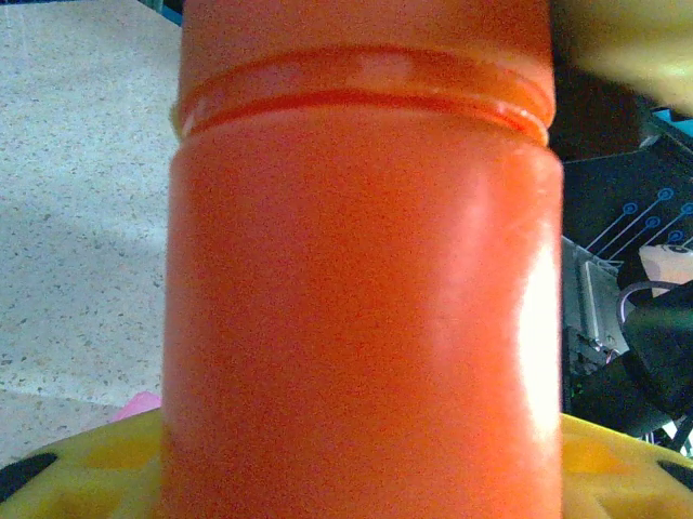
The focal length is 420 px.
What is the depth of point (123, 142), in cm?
40.2
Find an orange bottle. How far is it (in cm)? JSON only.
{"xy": [362, 356], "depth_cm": 4.5}
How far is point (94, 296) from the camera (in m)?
0.284
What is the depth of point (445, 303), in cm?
4.7
